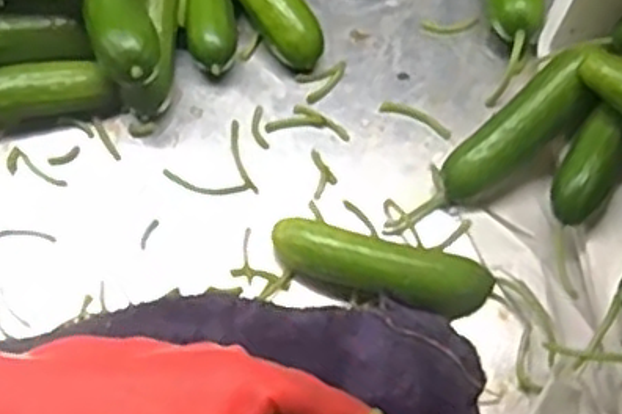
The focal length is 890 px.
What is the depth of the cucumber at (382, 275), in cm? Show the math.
Edge pixels: (271, 240), (491, 295)
Real size: about 12.4 cm
Size in pixels = sqrt((491 - 271)^2 + (295 - 240)^2) = 227 px
Depth = focal length * real size / size in pixels = 890 * 12.4 / 227 = 48.6 cm
